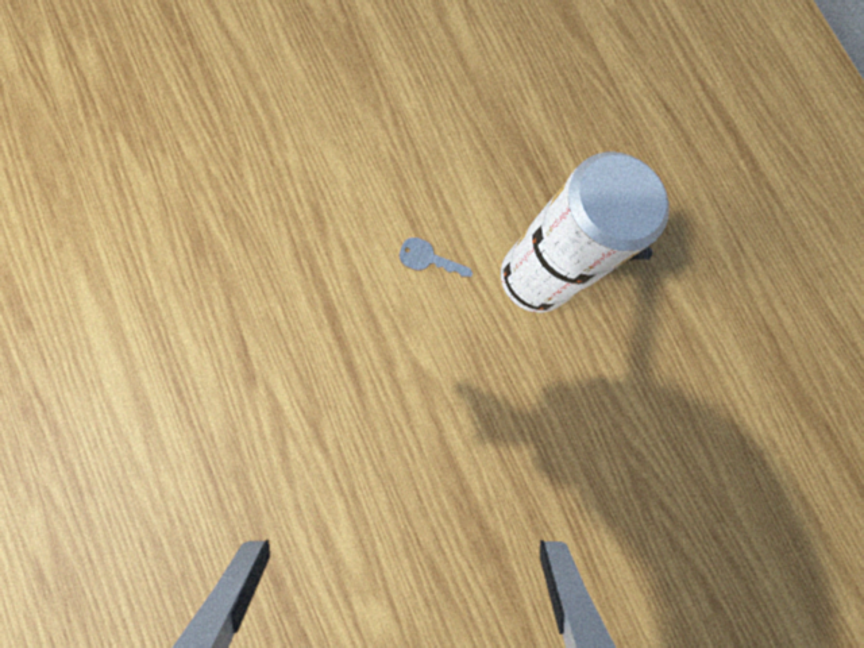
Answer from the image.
<question>Determine, in the wrist camera frame, whether the TCP must shift up or down to point straight at the can at (586, 231).</question>
<answer>Up</answer>
<question>Robot, how far forward along the tool axis is the spot at pixel (84, 53) from your fingertips?</question>
<answer>29.4 cm</answer>
<question>Work out how far the gripper fingertips are from the spot at pixel (548, 386).</question>
<answer>24.9 cm</answer>
<question>What's the spacing between the jaw tips and the key at (427, 257)?</question>
<answer>26.0 cm</answer>
<question>Relative to the gripper's current aim, how far over and up or down is the spot at pixel (84, 53)?</question>
<answer>24.0 cm left / 17.7 cm up</answer>
<question>From the wrist camera view, how far is the spot at pixel (425, 366) from the fingertips?</question>
<answer>22.6 cm</answer>
<question>How far in front of the tool tip does the can at (586, 231) sit along the gripper's axis, ignoring sideways offset?</question>
<answer>14.2 cm</answer>
